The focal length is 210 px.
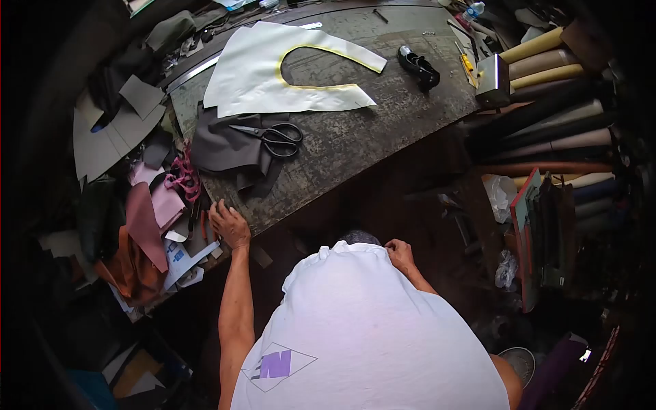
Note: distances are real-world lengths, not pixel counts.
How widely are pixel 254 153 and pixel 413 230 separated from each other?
1.253 m

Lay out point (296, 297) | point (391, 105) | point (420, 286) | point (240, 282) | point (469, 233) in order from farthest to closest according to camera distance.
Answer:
point (469, 233) > point (391, 105) > point (420, 286) > point (240, 282) > point (296, 297)

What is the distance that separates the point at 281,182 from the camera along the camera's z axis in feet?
1.857

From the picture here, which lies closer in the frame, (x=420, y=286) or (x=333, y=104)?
(x=420, y=286)

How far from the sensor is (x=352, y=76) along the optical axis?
1.913 ft

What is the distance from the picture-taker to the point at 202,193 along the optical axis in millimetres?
522

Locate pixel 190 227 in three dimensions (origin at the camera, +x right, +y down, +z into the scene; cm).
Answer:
(-43.2, 3.7, 51.9)

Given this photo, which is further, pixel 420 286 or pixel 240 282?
pixel 420 286

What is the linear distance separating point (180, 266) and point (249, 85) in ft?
1.989

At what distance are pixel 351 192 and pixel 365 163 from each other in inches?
25.92

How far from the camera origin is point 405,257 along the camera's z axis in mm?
566

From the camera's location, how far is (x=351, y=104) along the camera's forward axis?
577 millimetres

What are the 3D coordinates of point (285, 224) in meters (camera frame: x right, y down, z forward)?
(-0.301, 0.051, 1.240)

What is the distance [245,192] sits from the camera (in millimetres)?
544

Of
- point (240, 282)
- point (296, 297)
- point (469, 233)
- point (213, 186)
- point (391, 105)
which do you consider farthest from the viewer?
point (469, 233)

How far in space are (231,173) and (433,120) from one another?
69.7 cm

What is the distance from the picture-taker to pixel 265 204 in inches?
22.04

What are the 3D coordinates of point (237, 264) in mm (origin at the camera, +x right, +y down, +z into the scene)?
(-237, 120, 461)

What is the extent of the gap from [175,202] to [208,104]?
1.027 feet

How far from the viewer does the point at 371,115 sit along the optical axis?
60.6 cm

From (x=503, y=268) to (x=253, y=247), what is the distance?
1.576 m

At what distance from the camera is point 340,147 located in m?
0.594

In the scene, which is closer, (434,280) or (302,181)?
(302,181)
